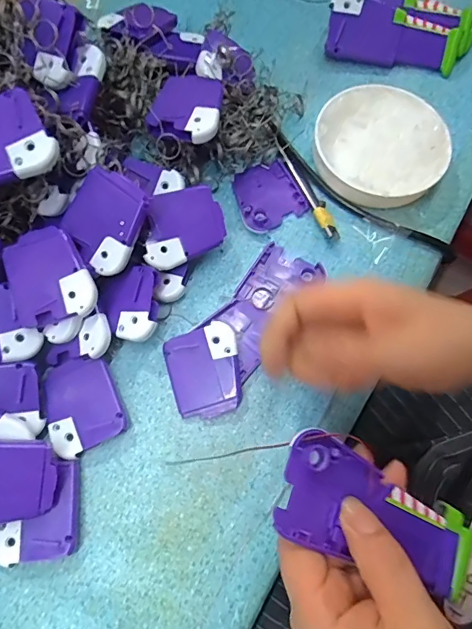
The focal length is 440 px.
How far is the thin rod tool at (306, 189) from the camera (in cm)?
35.4
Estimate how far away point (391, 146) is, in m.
0.344
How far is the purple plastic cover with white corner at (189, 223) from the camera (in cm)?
31.7
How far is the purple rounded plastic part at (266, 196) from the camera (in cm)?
35.8
